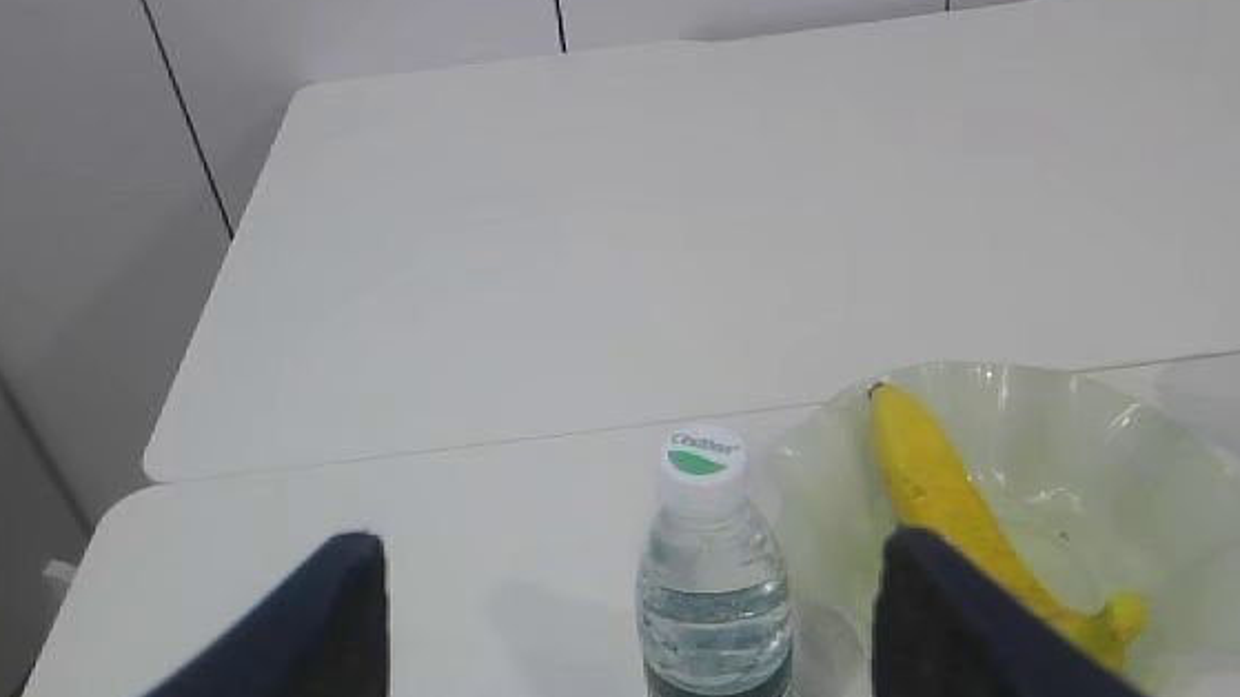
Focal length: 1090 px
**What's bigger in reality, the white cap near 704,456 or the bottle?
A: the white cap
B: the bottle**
B

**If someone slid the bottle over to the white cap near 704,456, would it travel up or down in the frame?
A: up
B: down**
A

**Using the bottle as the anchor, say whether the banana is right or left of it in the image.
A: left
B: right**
B

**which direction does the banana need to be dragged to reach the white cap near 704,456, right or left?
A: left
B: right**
A

